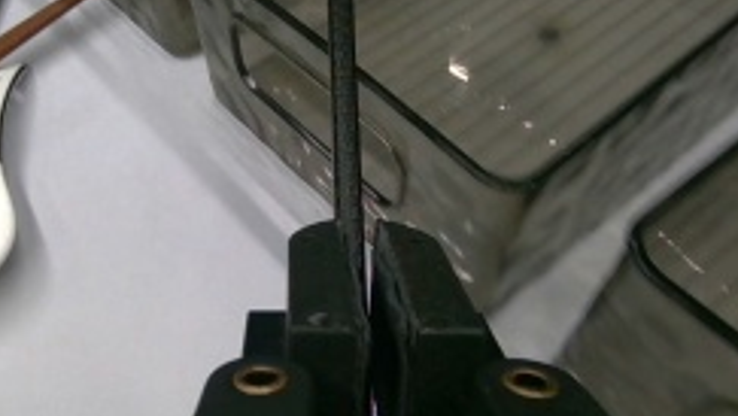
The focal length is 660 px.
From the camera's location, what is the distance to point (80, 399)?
0.201 metres

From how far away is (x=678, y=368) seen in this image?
0.150 meters

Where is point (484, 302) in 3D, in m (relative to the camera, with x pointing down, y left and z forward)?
(0.029, -0.035, 0.208)

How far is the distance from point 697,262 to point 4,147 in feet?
0.874

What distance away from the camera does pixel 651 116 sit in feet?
0.619

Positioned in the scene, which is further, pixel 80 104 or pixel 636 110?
pixel 80 104

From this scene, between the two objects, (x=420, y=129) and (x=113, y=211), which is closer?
(x=420, y=129)

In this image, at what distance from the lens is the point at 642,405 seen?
6.66 inches

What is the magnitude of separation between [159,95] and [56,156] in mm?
51

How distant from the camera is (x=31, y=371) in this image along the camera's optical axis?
0.206 meters

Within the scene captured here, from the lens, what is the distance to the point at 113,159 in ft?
0.848

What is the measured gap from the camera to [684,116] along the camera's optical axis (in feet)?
0.717

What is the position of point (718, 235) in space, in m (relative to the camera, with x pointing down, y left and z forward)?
(0.009, -0.117, 0.238)

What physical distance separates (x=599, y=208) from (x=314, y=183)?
0.317 ft

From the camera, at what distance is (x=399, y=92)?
27.9 centimetres

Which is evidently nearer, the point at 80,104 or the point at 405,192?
the point at 405,192
